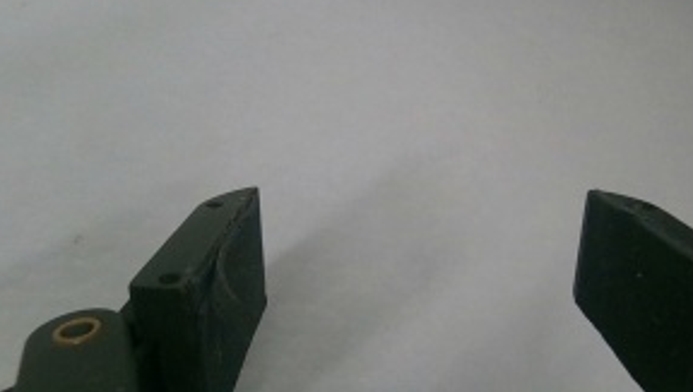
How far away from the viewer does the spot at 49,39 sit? 13.9 centimetres.
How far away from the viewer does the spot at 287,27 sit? 16.0 centimetres.
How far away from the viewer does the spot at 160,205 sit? 12.8 centimetres.
